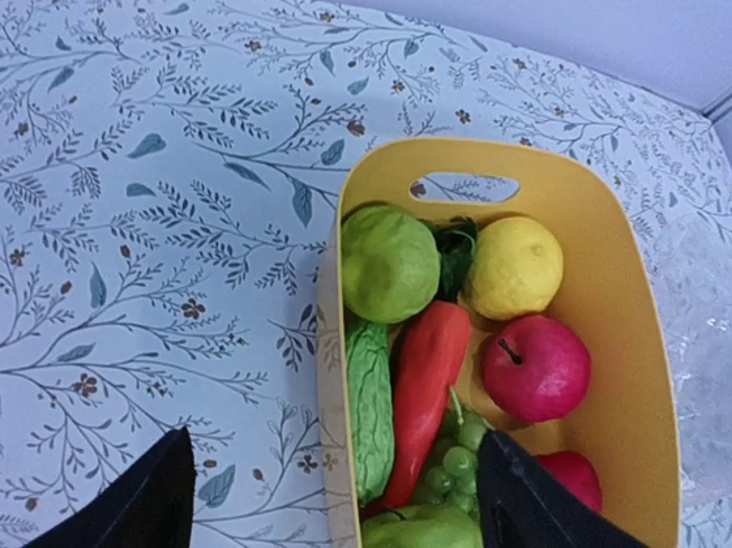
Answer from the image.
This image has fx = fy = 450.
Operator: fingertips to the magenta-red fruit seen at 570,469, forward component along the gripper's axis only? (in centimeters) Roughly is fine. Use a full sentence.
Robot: The fingertips would come level with the magenta-red fruit seen at 570,469 after a forward move of 8 centimeters.
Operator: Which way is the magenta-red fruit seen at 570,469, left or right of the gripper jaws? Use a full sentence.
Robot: The magenta-red fruit seen at 570,469 is positioned to the gripper's right.
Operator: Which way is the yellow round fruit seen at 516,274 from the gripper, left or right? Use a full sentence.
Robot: The side of the gripper that the yellow round fruit seen at 516,274 is on is the right.
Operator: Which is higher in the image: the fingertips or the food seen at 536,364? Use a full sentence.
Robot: In the image, the food seen at 536,364 appears higher than the fingertips.
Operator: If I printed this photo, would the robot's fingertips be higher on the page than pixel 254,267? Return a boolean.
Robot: False.
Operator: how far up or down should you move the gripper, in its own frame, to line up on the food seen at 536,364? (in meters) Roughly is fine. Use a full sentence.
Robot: The up/down offset of the food seen at 536,364 from the tool axis, in the gripper's own frame, is 0.10 meters down.
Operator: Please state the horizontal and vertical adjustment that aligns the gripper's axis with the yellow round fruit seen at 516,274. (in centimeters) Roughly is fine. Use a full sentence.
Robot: Aligning the claw with the yellow round fruit seen at 516,274 in the gripper frame takes 12 centimeters to the right and 6 centimeters down.
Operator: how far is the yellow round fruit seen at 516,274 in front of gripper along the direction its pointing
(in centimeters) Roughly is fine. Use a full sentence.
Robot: Along where the gripper points, the separation between its tips and the yellow round fruit seen at 516,274 is 18 centimeters.
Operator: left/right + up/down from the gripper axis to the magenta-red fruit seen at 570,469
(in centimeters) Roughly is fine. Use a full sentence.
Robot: The sideways and vertical offset from the gripper's axis to the magenta-red fruit seen at 570,469 is 15 centimeters to the right and 15 centimeters down.
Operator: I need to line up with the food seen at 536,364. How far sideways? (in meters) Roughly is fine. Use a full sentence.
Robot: To be in line with the food seen at 536,364, the fingertips should slide 0.13 meters to the right.
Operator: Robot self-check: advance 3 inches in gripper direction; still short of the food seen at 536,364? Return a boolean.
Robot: true
